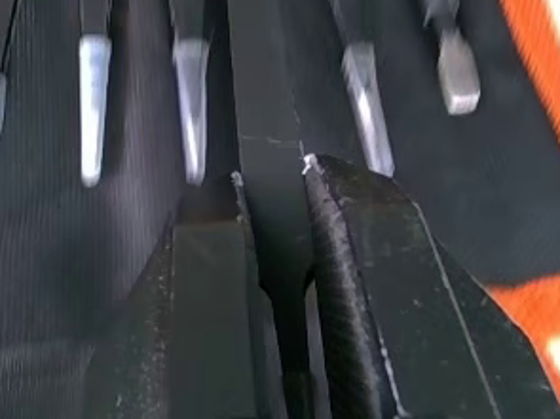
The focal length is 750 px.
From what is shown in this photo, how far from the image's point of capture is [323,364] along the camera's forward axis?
0.09 metres

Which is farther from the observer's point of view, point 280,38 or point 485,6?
point 485,6

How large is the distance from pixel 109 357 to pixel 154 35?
3.51 inches

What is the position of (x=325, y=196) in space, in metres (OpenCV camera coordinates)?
(0.005, -0.002, 0.085)

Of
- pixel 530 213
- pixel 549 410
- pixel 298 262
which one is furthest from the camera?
pixel 530 213

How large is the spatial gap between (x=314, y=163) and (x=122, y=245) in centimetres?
5.0

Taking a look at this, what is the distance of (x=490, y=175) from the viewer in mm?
132

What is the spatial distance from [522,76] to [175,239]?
0.08 metres

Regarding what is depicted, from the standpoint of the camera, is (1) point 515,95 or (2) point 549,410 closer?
(2) point 549,410

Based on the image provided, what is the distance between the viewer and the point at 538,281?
0.12 m

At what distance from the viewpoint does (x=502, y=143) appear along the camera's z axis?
0.13m

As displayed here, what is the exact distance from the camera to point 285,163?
0.10m

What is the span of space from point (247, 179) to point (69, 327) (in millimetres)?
51

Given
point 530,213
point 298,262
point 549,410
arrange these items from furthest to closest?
point 530,213 > point 298,262 > point 549,410

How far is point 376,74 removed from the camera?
0.14 metres

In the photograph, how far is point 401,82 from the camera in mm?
140

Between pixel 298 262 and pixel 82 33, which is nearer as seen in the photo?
pixel 298 262

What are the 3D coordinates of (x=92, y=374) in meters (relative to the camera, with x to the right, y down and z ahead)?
(-0.016, 0.014, 0.065)

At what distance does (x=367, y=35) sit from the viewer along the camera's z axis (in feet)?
0.46

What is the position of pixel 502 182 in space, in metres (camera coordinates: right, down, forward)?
(0.037, -0.005, 0.131)

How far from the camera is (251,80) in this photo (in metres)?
0.10

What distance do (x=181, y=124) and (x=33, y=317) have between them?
4.3 cm

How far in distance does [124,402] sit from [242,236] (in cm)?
2.1
